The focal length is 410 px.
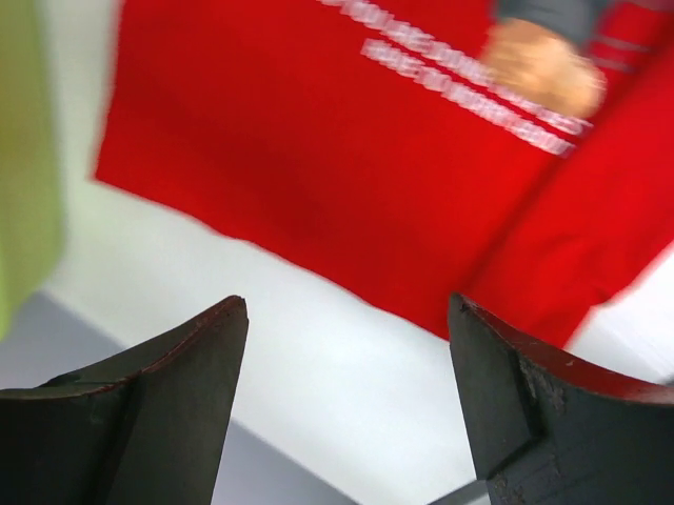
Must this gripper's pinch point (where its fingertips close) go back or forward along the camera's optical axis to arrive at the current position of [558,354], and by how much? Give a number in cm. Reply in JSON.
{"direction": "back", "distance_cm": 5.9}

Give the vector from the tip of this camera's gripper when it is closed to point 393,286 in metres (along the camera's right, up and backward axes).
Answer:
(0.034, -0.004, -0.137)

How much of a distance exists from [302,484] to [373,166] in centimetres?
33.3

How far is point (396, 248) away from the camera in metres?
0.273

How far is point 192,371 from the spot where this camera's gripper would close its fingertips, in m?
0.064

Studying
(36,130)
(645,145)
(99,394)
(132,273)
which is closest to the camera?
(99,394)

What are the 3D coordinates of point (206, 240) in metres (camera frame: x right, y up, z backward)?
(-0.098, 0.009, -0.298)

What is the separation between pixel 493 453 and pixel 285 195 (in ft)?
0.669

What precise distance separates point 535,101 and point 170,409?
223 millimetres

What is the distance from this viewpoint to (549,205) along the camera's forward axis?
0.241 meters

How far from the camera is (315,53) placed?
0.227 meters

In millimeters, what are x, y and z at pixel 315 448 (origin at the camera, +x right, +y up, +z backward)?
(-25, -182, -382)

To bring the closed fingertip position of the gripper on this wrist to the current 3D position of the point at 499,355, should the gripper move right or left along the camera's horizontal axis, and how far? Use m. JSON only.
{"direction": "right", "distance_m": 0.036}

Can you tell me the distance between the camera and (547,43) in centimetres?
20.4

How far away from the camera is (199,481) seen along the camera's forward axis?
0.338 feet

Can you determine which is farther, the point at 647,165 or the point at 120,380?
the point at 647,165

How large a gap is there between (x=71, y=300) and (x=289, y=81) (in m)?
0.271

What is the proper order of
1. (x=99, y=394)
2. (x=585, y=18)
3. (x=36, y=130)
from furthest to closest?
(x=36, y=130) → (x=585, y=18) → (x=99, y=394)

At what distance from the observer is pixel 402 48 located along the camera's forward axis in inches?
8.60

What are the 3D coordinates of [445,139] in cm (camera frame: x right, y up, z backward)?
(5.9, 6.5, -23.5)

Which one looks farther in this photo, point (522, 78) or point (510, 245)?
point (510, 245)

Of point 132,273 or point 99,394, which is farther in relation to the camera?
point 132,273

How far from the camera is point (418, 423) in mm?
343

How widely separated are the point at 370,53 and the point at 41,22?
0.635 ft

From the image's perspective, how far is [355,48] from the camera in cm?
22.2

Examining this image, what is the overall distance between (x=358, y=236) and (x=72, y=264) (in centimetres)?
23.9

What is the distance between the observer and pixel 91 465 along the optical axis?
0.063 m
